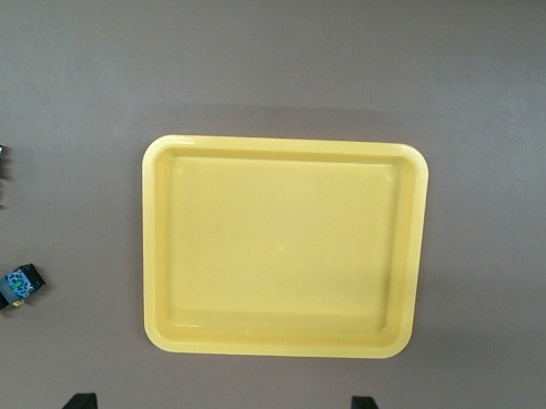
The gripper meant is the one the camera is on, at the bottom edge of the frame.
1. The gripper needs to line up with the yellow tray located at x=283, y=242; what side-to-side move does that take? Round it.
5 cm to the right
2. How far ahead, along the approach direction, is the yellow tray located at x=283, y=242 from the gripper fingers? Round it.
38 cm
